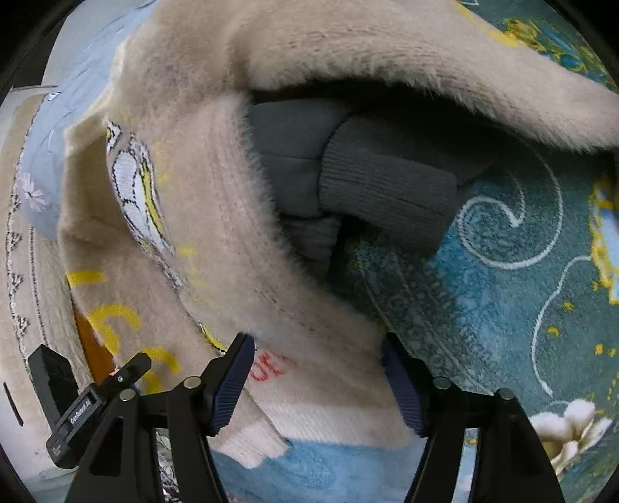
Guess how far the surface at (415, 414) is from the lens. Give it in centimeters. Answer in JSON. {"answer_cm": 6.3}
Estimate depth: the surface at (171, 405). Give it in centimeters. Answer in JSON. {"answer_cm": 5.7}
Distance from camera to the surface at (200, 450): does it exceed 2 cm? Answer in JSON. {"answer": true}
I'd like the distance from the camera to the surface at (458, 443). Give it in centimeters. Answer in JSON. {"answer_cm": 4.2}
